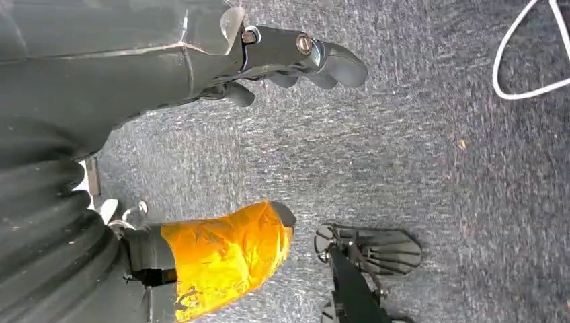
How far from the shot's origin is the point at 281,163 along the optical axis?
2.282 ft

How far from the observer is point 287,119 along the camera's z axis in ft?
2.204

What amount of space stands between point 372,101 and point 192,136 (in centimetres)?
50.1

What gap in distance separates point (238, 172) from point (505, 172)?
1.872ft

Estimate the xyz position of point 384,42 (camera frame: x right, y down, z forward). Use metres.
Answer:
(0.178, -0.240, 0.554)

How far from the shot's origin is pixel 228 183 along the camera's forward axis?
77.9cm

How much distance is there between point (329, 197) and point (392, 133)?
19.4 centimetres

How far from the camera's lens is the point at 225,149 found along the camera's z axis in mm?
767

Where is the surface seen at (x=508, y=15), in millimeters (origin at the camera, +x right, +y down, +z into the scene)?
(345, -241, 457)

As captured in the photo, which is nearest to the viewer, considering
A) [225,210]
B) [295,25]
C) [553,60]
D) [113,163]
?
[553,60]

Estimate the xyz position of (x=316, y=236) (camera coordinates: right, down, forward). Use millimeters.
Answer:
(55, 160, 667)

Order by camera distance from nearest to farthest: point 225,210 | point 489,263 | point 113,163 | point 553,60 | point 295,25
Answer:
point 553,60
point 489,263
point 295,25
point 225,210
point 113,163

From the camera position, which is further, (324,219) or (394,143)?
(324,219)

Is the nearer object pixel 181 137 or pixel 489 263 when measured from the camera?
pixel 489 263

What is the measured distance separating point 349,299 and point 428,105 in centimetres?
36.6

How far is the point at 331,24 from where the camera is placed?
0.600 metres

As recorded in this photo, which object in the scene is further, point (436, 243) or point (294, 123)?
point (294, 123)

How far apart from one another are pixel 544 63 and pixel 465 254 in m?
0.339

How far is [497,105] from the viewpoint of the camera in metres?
0.477

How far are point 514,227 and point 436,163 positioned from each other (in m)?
0.163

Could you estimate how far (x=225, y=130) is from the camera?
2.486 ft

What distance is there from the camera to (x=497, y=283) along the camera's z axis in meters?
0.512

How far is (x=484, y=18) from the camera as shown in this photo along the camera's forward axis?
1.551ft
